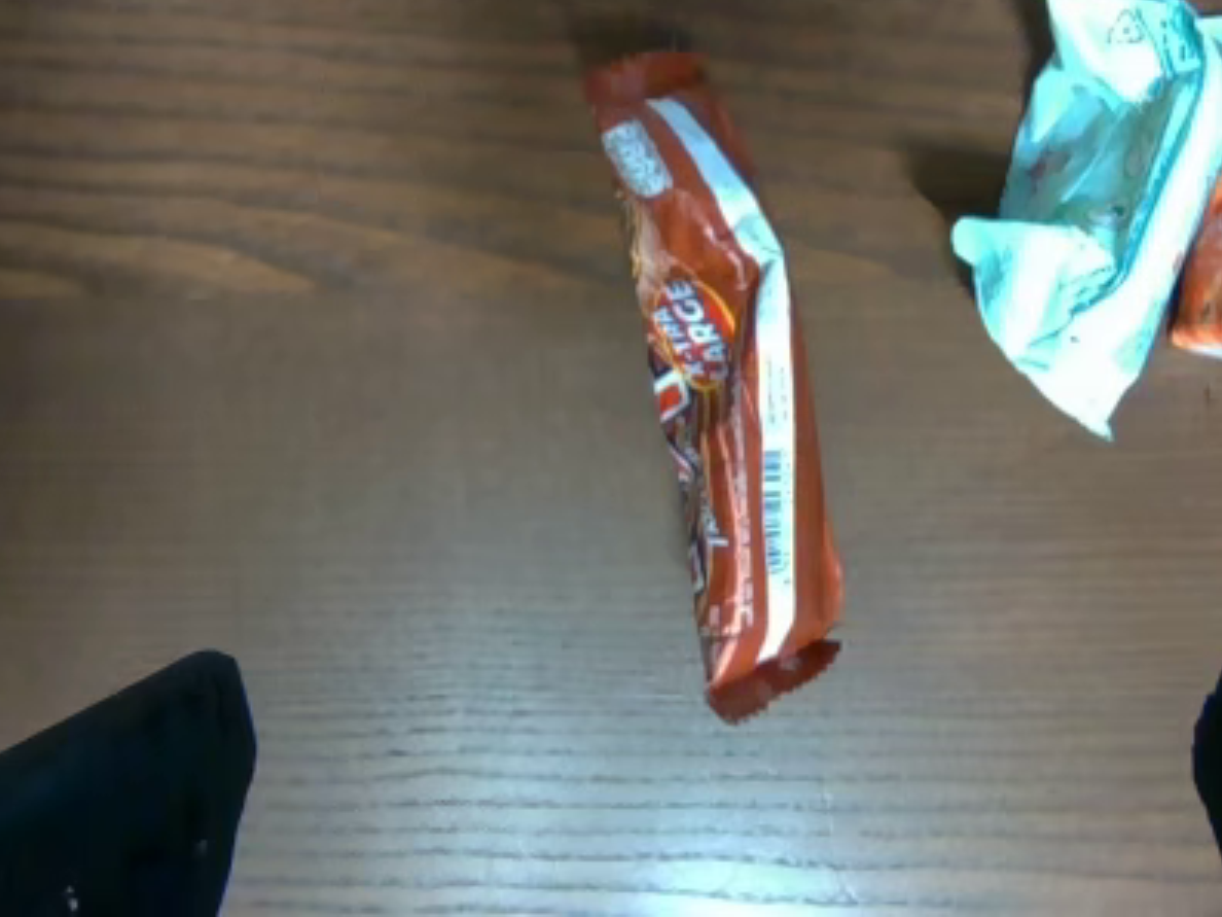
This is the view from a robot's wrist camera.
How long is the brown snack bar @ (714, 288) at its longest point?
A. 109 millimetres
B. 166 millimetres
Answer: B
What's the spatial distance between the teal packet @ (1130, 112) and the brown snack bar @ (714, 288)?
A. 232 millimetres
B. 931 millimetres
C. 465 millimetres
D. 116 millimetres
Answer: D
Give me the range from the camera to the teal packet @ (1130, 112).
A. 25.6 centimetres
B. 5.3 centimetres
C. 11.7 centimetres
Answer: A
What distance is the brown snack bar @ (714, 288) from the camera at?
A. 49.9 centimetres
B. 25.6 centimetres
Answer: B
